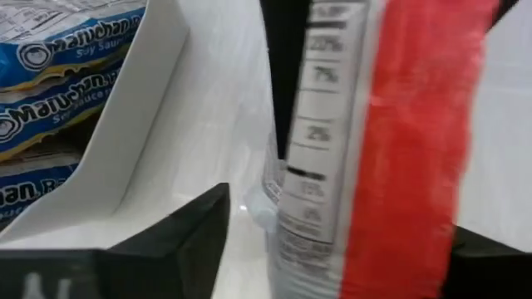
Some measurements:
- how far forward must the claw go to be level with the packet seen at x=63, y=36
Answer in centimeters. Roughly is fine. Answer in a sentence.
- The approach-axis offset between the TCP and the packet seen at x=63, y=36 is 5 cm.
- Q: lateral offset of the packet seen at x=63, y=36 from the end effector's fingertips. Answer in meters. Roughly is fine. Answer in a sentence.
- The horizontal offset in the image from the tool tip to the packet seen at x=63, y=36 is 0.11 m left.
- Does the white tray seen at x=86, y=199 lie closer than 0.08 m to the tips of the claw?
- No
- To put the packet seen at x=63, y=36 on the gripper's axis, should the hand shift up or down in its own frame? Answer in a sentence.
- To aim directly at the packet seen at x=63, y=36, the end effector must shift, in its own frame, up.
